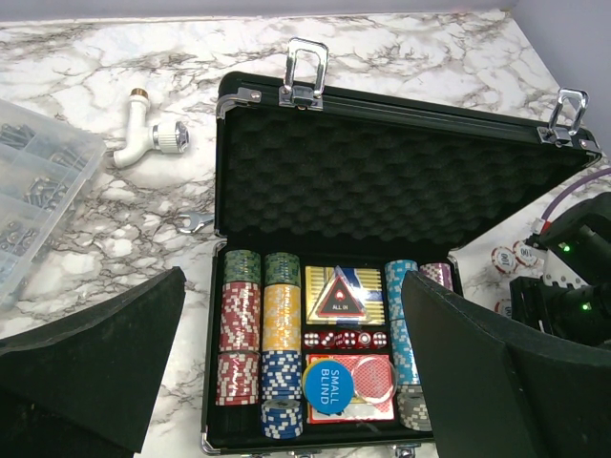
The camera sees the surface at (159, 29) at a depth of 21.6 in.
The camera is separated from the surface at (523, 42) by 29.6 in.
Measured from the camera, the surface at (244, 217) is 15.1 in away.
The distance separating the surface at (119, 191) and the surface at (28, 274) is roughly 5.0 in.
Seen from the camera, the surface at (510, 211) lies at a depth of 15.1 in.
